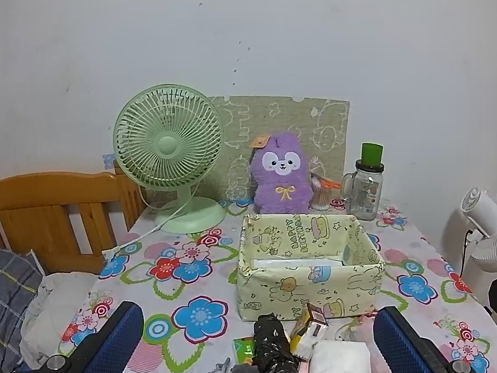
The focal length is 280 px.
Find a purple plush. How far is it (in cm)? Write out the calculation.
Location: (280, 167)
Endpoints: (254, 177), (309, 171)
Apparent span = √((309 − 254)² + (177 − 171)²) = 55 px
Real span ≈ 13.5 cm
Depth = focal length × real span ÷ apparent span = 280 × 13.5 ÷ 55 = 68.7 cm
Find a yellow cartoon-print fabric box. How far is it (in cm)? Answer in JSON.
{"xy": [345, 288], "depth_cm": 35.7}
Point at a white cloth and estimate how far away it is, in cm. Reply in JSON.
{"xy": [340, 366], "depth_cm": 27.4}
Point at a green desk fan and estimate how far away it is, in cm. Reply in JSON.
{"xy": [167, 132], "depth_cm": 46.8}
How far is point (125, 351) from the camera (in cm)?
8.9
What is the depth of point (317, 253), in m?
0.499
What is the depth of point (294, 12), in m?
0.547
